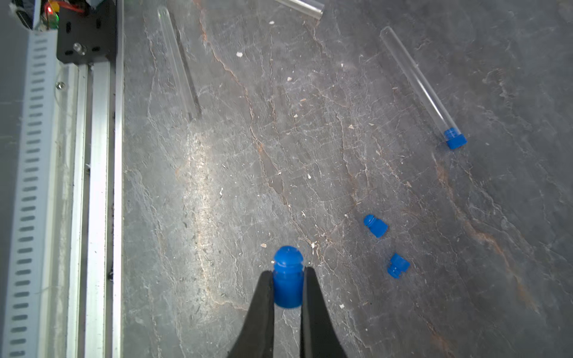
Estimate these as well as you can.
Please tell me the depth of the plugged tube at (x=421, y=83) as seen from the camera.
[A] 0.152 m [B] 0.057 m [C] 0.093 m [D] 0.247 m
D
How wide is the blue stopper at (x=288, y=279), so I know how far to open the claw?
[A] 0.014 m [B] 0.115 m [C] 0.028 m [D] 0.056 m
A
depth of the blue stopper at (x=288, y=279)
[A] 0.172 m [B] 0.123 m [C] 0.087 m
C
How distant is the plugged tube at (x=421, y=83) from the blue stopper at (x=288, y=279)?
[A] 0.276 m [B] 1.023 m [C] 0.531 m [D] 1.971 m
A
